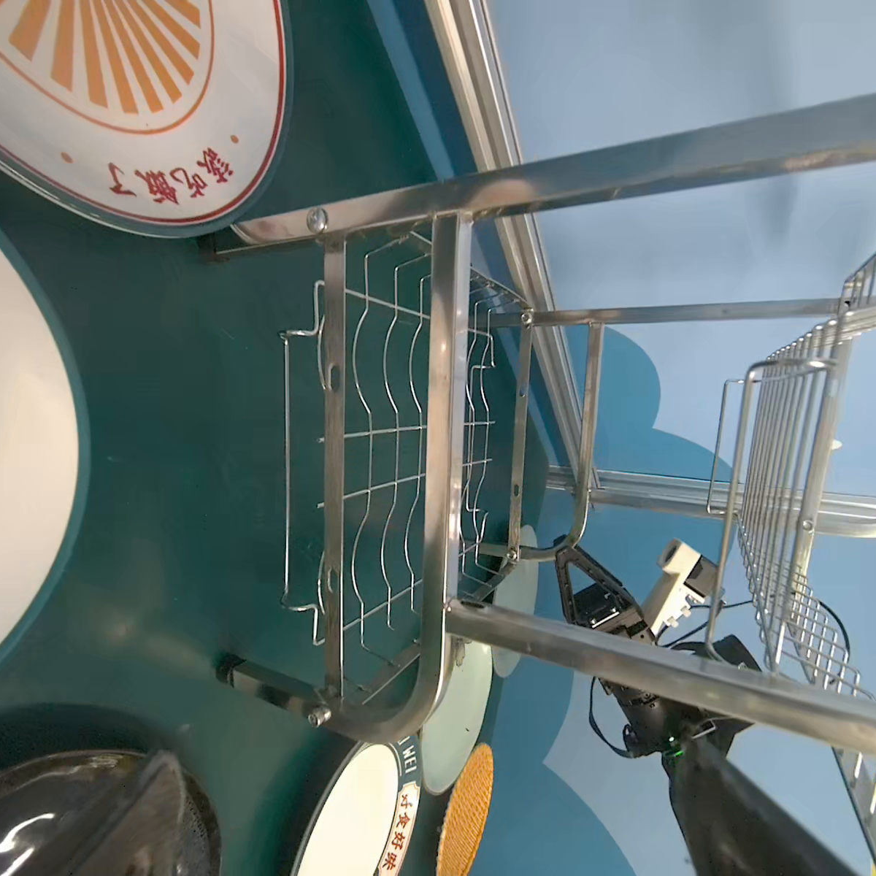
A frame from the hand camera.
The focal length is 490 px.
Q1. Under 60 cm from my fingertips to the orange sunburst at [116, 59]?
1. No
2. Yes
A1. 2. Yes

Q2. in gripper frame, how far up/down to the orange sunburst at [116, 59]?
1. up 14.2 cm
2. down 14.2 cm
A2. 1. up 14.2 cm

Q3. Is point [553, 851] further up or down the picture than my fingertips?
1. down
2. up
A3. 1. down

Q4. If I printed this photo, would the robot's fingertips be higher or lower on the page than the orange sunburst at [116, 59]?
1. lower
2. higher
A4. 1. lower

